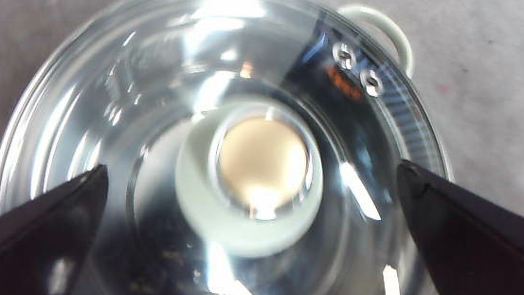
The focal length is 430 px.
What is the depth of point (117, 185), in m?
0.285
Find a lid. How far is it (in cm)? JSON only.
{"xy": [249, 121], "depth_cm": 19.0}
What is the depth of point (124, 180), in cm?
29.0
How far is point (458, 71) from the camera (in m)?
0.457
